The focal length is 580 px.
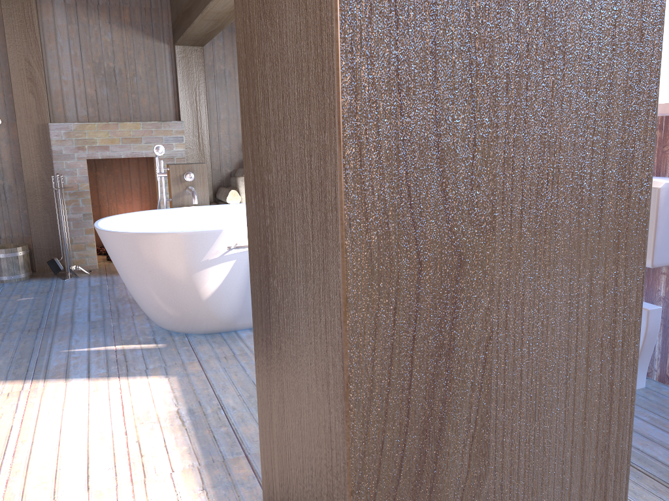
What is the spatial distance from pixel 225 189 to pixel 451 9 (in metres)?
5.29

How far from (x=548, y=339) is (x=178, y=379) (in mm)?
2568

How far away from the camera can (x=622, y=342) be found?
0.45 meters

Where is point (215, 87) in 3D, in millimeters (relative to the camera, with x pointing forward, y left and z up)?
(5588, 1144, 1578)

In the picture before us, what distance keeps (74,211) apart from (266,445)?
505 centimetres

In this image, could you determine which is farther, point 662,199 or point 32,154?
point 32,154

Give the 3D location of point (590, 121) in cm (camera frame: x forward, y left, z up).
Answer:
(41, -18, 9)

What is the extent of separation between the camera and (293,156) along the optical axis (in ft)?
1.39

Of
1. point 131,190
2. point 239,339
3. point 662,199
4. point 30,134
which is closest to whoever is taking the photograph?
point 662,199

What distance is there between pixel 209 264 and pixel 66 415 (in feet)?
3.39

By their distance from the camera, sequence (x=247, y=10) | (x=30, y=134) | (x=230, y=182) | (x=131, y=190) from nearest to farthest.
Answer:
1. (x=247, y=10)
2. (x=30, y=134)
3. (x=230, y=182)
4. (x=131, y=190)

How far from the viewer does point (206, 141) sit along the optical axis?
18.2 ft

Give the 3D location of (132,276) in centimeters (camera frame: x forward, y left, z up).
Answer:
(321, 112, -15)

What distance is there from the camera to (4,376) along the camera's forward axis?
9.37 ft

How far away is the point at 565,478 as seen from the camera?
1.50 ft

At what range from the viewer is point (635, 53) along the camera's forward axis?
41 centimetres

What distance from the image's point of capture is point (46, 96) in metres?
4.97

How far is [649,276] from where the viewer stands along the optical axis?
258cm

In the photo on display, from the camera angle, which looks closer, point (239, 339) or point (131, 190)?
point (239, 339)

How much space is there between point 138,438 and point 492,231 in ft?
7.06

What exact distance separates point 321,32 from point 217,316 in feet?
10.0

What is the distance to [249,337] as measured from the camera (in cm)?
332

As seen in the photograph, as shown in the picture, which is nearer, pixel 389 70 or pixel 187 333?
pixel 389 70
